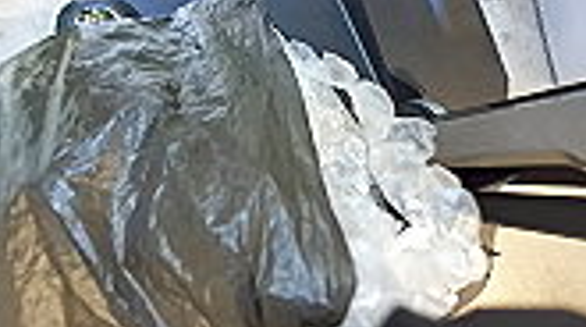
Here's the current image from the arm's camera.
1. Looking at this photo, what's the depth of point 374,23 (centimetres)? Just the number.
47.2
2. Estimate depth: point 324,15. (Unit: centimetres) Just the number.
46.5
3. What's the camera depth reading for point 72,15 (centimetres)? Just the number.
32.8
